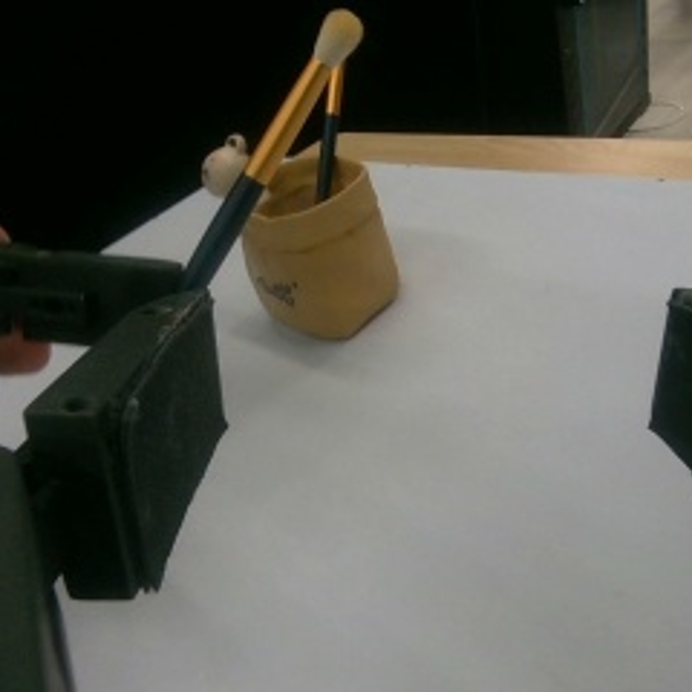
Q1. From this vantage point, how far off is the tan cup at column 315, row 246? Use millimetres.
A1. Its depth is about 303 mm.

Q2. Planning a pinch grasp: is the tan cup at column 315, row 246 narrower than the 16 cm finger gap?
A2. Yes

